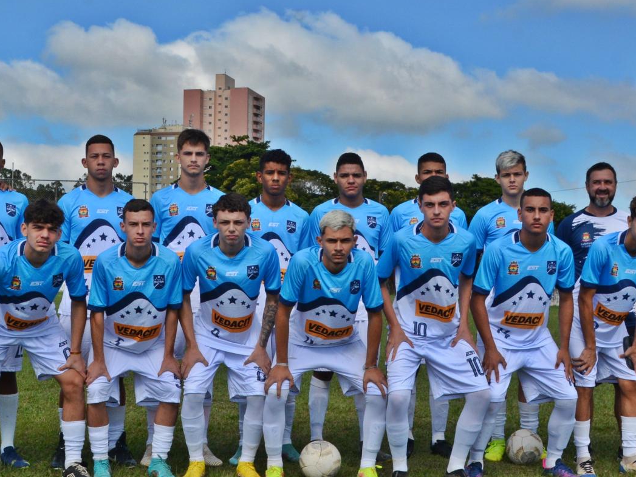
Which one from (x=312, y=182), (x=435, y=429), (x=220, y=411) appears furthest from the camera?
(x=312, y=182)

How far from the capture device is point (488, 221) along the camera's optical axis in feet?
21.8

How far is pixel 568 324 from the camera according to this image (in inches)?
229

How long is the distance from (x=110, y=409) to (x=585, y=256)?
3986mm

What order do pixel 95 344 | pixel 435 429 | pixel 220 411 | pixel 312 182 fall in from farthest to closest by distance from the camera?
pixel 312 182 > pixel 220 411 > pixel 435 429 > pixel 95 344

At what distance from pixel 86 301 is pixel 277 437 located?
5.57 feet

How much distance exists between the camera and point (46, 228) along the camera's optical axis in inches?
198

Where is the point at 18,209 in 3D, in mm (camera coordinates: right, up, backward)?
(-2353, 224, -6019)

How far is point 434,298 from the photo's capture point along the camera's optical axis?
5530 millimetres

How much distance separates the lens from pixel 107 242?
20.4ft

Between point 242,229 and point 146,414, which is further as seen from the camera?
point 146,414

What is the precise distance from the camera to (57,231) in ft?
16.8

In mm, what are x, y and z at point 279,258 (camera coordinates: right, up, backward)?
(-287, -148, -5695)

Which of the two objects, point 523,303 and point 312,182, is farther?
point 312,182

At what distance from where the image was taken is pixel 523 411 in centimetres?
630

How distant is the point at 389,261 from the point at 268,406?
1340mm

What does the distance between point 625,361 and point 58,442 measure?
14.6 feet

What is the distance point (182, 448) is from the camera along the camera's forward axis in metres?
6.26

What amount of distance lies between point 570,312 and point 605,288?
0.37 m

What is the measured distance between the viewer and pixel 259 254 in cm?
553

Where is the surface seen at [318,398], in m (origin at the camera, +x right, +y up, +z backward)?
(0.00, -1.24, -5.93)

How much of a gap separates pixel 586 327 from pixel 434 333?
1228mm
